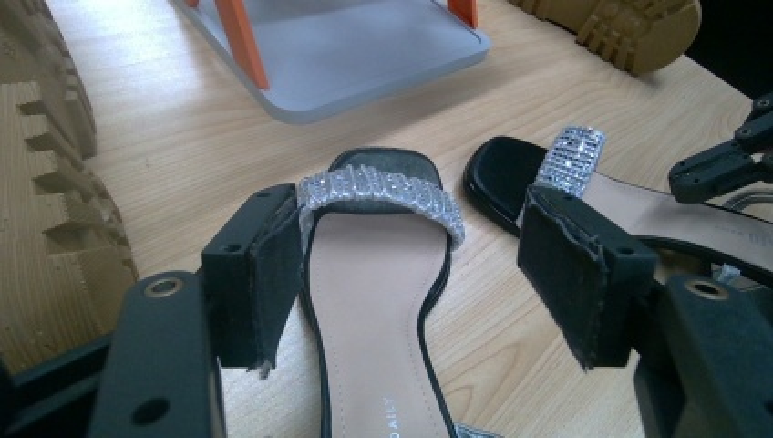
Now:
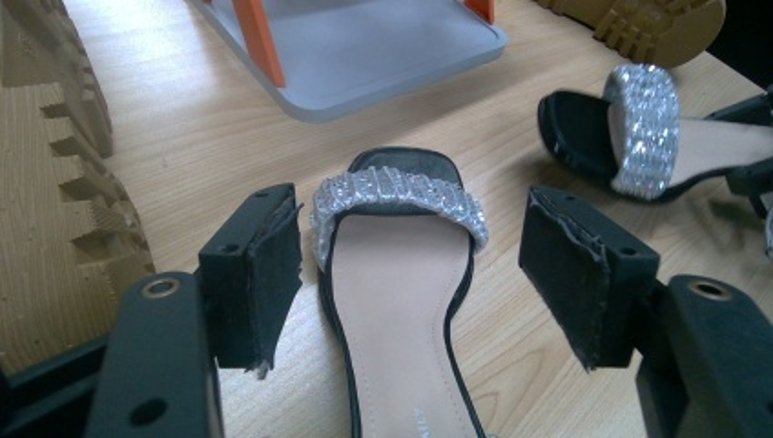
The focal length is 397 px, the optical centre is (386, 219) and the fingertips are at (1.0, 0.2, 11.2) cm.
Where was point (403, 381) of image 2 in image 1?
[374, 374]
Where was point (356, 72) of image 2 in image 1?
[340, 75]
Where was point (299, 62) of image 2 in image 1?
[284, 65]
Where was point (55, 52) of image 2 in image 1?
[36, 53]
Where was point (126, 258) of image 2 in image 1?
[100, 250]
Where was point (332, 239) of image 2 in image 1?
[311, 237]
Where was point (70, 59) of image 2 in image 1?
[52, 60]
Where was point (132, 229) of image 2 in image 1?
[109, 224]
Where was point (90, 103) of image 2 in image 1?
[73, 103]
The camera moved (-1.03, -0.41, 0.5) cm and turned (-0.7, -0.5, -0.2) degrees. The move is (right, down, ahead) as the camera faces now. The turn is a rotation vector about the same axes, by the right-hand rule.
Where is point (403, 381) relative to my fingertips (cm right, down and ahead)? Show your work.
Match in image 1: (374, 374)
Lens distortion: small
Corrected for the turn = (374, 374) rotated by (0.7, 0.5, 0.2) degrees = (377, 368)
Parallax in x = 377 - 403 = -26 px
Pixels from centre = 377 - 386 = -9 px
Depth = (focal length · move right - pixels from centre · move ahead) / parallax = (397 · (-1.03) - (-9) · 0.5) / (-26) = (-408.91 - (-4.5)) / (-26) = -404.41 / (-26) = 15.6 cm
Right of the camera = (x - centre x) · depth / focal length = (403 - 386) · 15.6 / 397 = 0.7 cm
Down from the camera = (y - centre y) · depth / focal length = (381 - 219) · 15.6 / 397 = 6.4 cm
From the fingertips = (right, down, depth) - fingertips = (0.7, 6.4, 15.6) - (1.0, 0.2, 11.2) = (-0.3, 6.2, 4.4) cm
Is that point where the fingertips would close? no
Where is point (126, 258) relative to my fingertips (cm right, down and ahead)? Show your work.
Match in image 1: (100, 250)
Lens distortion: small
Corrected for the turn = (100, 250) rotated by (0.7, 0.5, 0.2) degrees = (105, 244)
Parallax in x = 105 - 126 = -21 px
Pixels from centre = 105 - 386 = -281 px
Depth = (focal length · move right - pixels from centre · move ahead) / parallax = (397 · (-1.03) - (-281) · 0.5) / (-21) = (-408.91 - (-140.5)) / (-21) = -268.41 / (-21) = 12.8 cm
Right of the camera = (x - centre x) · depth / focal length = (126 - 386) · 12.8 / 397 = -8.4 cm
Down from the camera = (y - centre y) · depth / focal length = (258 - 219) · 12.8 / 397 = 1.3 cm
From the fingertips = (right, down, depth) - fingertips = (-8.4, 1.3, 12.8) - (1.0, 0.2, 11.2) = (-9.4, 1.1, 1.6) cm
Is that point where the fingertips would close? no
